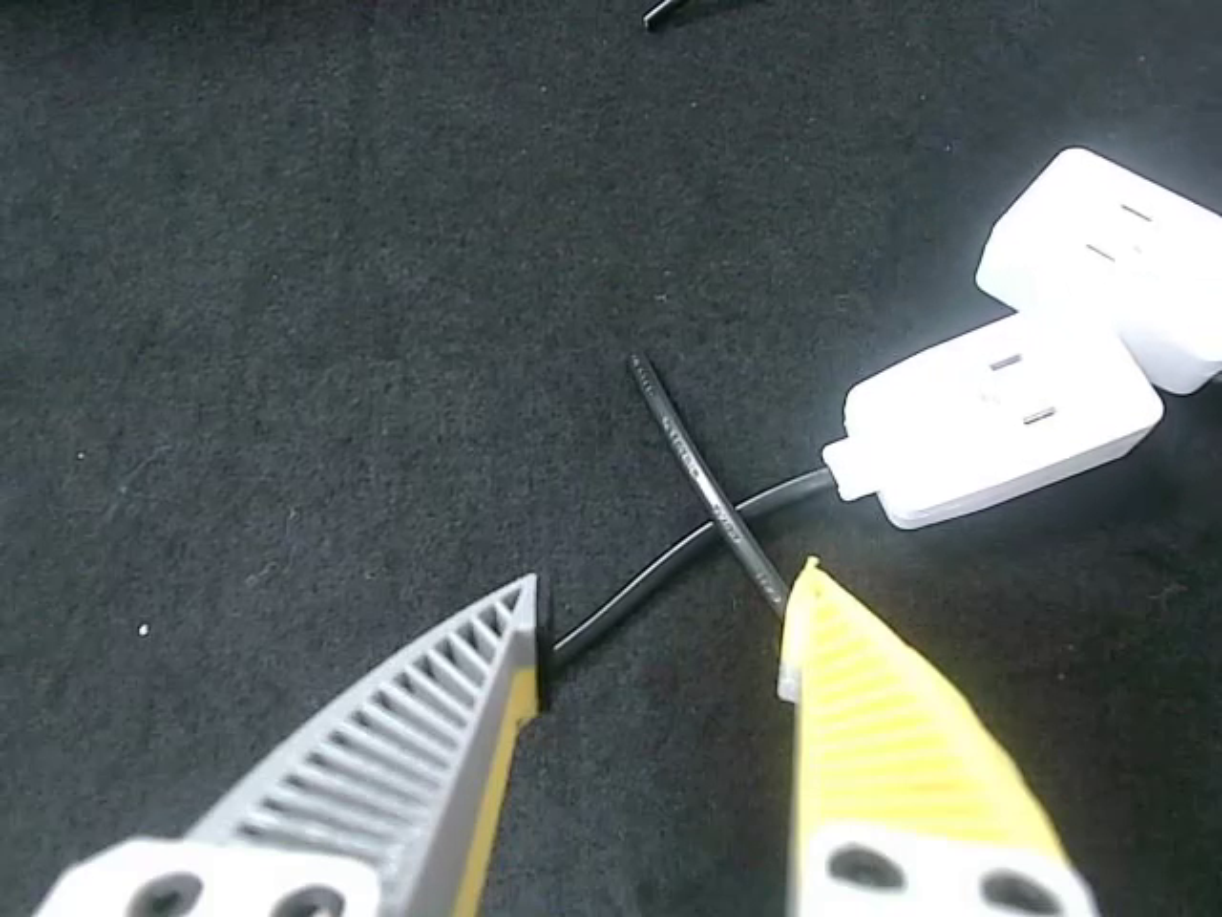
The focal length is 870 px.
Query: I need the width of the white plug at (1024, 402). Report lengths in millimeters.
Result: roughly 31mm
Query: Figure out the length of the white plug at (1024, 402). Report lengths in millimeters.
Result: roughly 56mm
